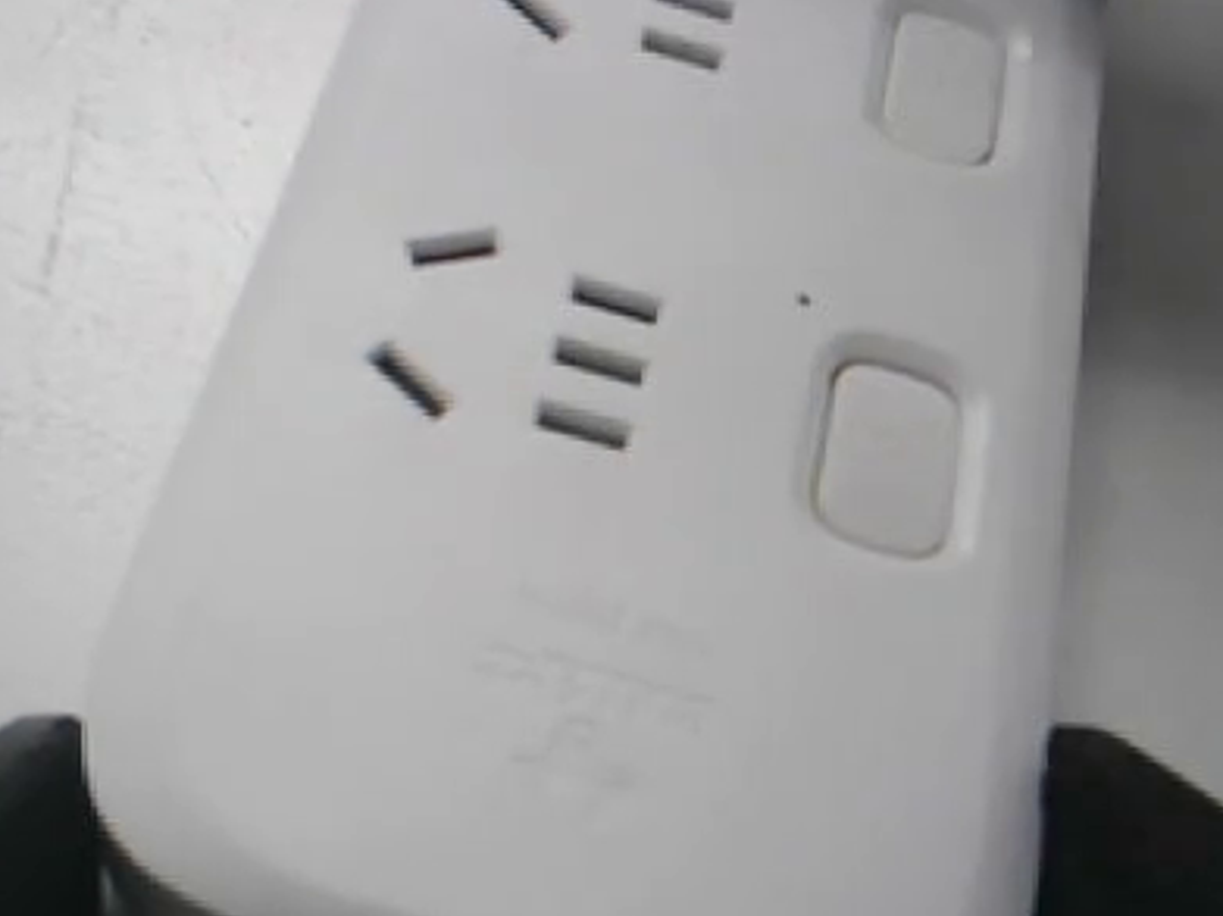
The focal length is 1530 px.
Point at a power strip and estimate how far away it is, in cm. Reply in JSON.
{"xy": [620, 536], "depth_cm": 11.3}
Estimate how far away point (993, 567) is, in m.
0.118
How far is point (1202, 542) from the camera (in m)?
0.151
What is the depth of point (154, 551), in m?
0.110
